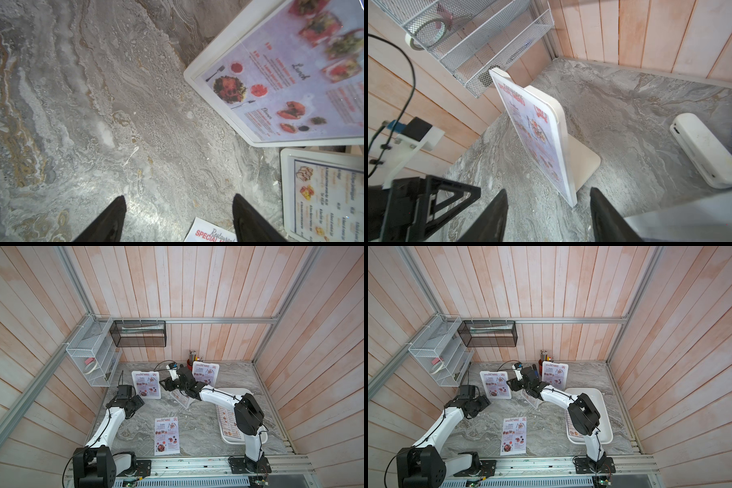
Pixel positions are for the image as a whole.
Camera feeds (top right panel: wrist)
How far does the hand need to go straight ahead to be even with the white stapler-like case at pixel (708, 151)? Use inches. 3.6 inches
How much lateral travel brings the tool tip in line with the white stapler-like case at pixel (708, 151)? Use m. right by 0.223 metres
